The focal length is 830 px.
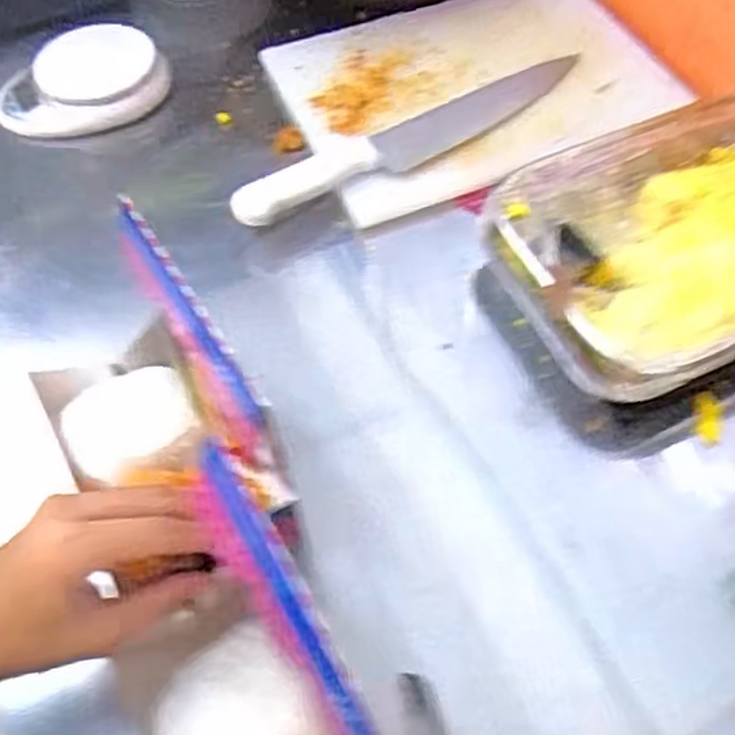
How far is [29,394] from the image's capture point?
0.68 meters

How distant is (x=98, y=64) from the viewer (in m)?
0.79

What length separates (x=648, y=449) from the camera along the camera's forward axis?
63.4 cm

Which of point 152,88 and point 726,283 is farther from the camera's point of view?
point 152,88

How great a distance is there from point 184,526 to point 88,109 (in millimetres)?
489

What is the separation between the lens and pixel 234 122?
78.3 cm

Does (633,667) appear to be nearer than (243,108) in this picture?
No

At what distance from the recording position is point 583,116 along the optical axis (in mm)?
715

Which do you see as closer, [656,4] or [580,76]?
[580,76]

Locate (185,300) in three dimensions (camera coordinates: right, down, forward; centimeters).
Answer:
(-9.9, -3.8, 46.7)

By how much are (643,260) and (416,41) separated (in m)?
0.35

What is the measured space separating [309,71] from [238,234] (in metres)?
0.19

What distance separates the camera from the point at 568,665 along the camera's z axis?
1.30 meters

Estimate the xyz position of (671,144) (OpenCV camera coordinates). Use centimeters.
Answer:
(25.2, -18.5, 65.8)

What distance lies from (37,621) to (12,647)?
0.61 inches

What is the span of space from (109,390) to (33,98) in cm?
35.3

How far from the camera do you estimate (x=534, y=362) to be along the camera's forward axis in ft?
2.03

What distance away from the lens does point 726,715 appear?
1149 mm

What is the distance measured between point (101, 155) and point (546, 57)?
16.88 inches

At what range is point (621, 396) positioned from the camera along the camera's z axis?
0.56m

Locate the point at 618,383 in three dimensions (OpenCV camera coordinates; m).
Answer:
(0.172, 0.010, 0.558)

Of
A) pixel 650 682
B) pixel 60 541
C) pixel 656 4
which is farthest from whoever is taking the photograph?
pixel 650 682

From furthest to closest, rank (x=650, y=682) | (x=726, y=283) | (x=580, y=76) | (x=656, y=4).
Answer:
(x=650, y=682), (x=656, y=4), (x=580, y=76), (x=726, y=283)
